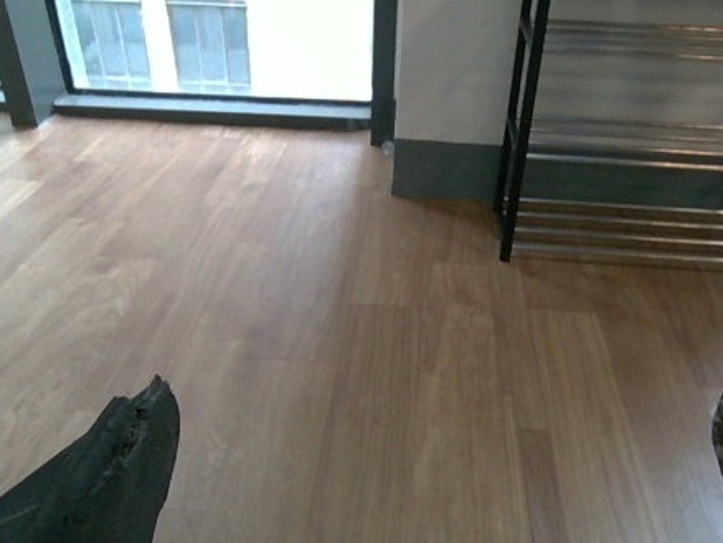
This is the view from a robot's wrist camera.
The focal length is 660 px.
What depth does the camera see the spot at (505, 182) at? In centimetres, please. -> Approximately 119.3 cm.
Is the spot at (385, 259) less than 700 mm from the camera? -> No.
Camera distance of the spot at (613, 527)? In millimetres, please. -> Approximately 653 mm.
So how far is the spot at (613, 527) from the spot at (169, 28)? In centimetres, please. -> Approximately 145.2 cm.
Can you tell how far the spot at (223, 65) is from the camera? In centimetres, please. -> Approximately 161.9 cm.
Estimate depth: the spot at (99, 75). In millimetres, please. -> Approximately 1687 mm.
